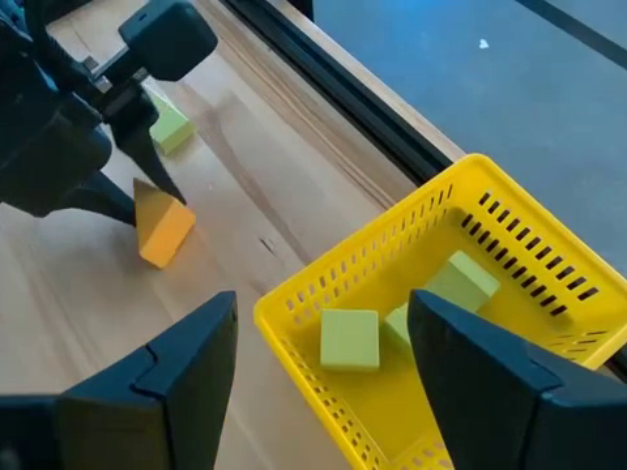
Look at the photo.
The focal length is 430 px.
Is my end effector aligned on the light green block at (348, 325) inside 0.03m? Answer yes or no.
No
How far must you still advance to be level with the orange block at (165, 216)?
0.168m
The yellow bin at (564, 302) is on the left or the right of the end effector?
Right
What advance is still needed to bring the fingertips level with the light green block at (348, 325)?
0.100m
